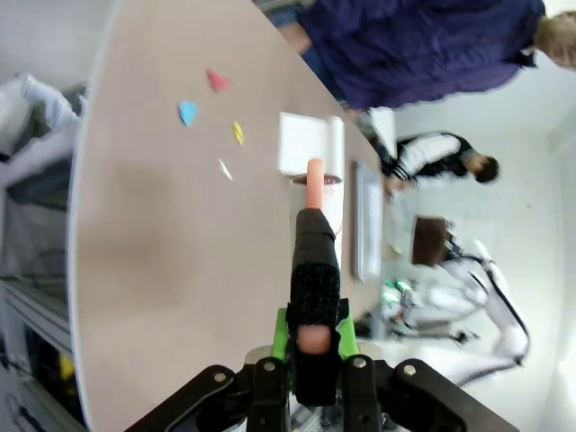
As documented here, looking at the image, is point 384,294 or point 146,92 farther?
point 384,294

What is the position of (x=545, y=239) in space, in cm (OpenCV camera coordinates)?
(299.6, 22.1, 295.9)

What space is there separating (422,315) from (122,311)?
285.0 cm

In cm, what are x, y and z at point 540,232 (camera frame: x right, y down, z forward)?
(294.4, 13.8, 301.0)

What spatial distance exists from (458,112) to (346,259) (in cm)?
311.2

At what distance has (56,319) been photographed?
1.370 feet

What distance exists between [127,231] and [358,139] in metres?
0.89

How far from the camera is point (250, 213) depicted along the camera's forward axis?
1.511 feet

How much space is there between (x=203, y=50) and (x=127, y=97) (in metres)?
0.14

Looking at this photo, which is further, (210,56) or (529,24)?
(529,24)

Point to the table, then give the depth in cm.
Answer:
(154, 226), 30.4 cm

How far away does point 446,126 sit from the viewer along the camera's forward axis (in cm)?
349.7

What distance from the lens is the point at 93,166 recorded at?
9.48 inches

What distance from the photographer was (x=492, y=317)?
102.6 cm

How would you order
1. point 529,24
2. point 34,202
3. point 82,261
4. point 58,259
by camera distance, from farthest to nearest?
point 58,259 → point 34,202 → point 529,24 → point 82,261

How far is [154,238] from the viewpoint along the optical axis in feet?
1.00

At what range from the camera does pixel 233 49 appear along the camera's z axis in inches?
16.34

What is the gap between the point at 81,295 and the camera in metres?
0.23
